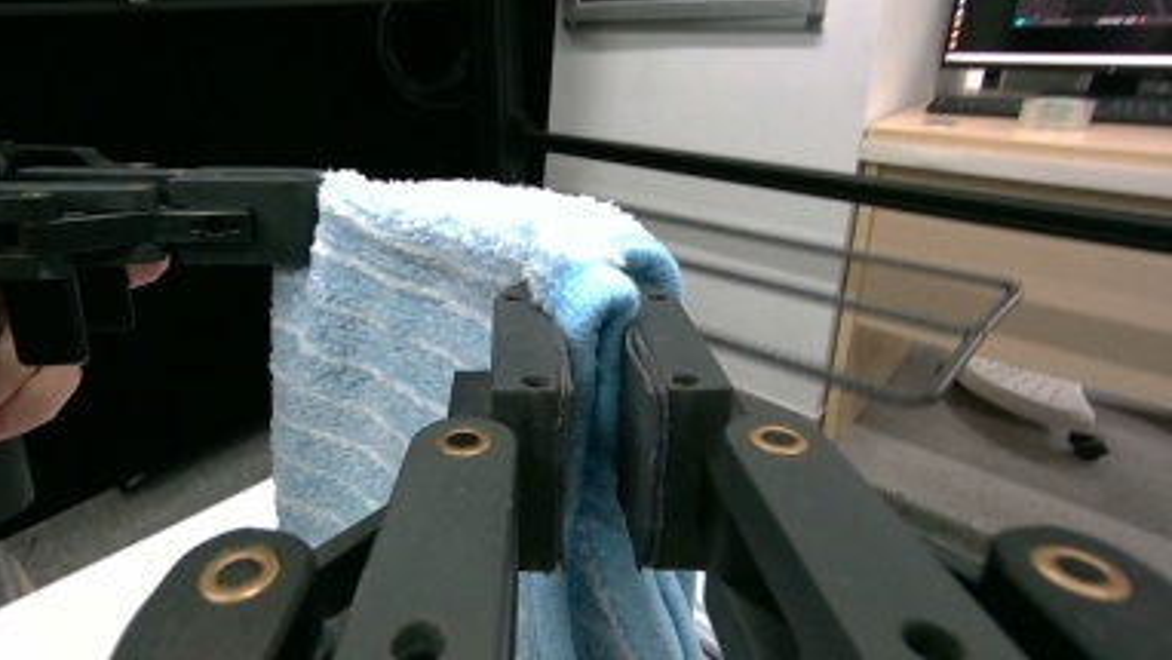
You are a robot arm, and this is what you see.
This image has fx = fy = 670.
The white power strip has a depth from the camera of 150.9 cm.
